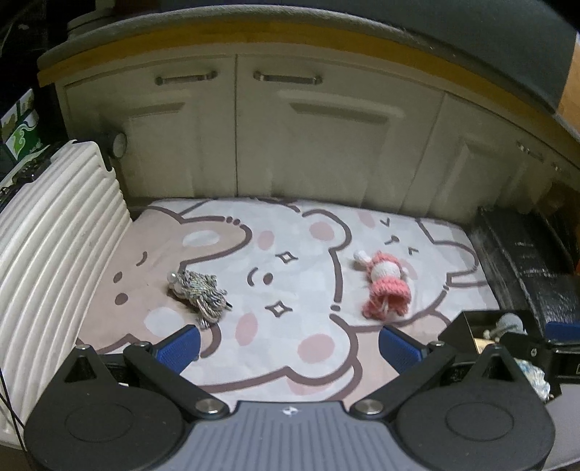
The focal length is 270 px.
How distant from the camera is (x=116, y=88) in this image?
33.8 cm

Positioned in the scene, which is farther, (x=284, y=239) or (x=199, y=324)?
(x=284, y=239)

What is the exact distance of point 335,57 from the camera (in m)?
0.320

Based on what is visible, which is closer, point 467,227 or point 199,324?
point 199,324

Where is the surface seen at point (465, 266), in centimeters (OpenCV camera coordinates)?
(36.5, 3.1, 45.5)

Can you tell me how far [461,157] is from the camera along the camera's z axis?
1.409 ft

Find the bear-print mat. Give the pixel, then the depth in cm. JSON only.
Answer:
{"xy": [297, 250], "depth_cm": 44.5}

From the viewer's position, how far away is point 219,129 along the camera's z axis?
425 mm

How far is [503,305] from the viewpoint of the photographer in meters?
0.378

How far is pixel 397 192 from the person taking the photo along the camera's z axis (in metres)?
0.509

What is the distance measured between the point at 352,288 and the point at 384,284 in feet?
0.230

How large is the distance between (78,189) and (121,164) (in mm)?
176

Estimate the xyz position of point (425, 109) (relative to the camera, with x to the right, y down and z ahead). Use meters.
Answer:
(0.244, -0.249, 0.373)

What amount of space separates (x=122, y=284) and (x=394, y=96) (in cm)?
54.7

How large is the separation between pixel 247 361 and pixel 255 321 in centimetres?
5.9

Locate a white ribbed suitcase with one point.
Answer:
[47,261]

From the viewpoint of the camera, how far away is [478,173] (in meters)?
0.447

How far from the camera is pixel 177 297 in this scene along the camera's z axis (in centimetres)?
36.3

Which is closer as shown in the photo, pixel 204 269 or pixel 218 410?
pixel 218 410
